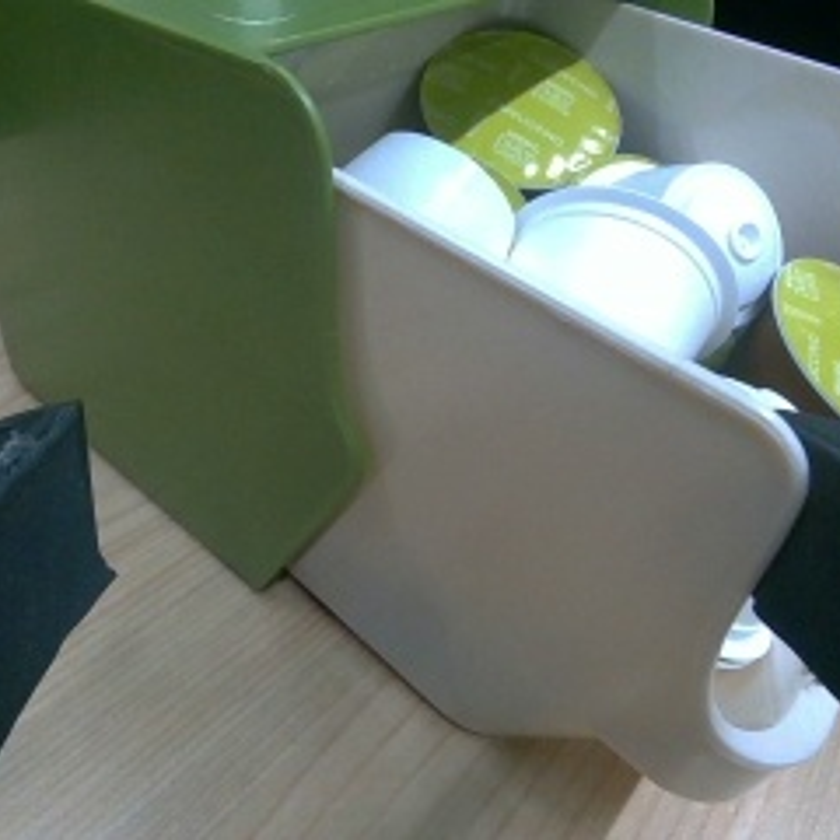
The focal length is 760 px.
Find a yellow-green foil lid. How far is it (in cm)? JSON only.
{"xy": [519, 103], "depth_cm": 19.1}
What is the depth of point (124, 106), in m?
0.132
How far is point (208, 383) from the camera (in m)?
0.156
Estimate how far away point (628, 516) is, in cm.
9.1
